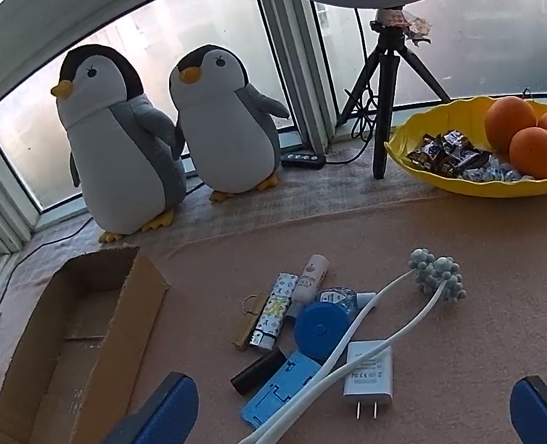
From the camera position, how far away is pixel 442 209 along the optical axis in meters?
0.382

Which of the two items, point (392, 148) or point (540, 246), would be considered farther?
point (392, 148)

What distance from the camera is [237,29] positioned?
497mm

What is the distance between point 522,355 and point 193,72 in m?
0.464

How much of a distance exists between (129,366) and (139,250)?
0.124 m

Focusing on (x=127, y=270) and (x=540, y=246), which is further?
(x=127, y=270)

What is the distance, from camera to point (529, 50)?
44.2 cm

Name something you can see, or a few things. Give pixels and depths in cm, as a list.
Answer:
- white plug-in charger [370, 374]: 24.8 cm

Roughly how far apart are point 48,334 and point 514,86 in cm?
77.7

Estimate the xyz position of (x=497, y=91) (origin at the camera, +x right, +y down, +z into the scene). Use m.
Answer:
(0.349, -0.228, 0.501)

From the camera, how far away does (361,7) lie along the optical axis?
1.174 feet

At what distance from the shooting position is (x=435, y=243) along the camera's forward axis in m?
0.349

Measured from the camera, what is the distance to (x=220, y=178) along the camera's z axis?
0.519m

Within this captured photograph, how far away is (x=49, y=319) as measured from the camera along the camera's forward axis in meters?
0.416

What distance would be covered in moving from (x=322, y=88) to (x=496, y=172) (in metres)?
0.267

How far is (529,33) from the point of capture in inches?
16.70

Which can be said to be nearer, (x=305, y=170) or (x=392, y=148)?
(x=392, y=148)

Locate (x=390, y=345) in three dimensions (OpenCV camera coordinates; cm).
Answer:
(8.9, 9.5, 26.4)
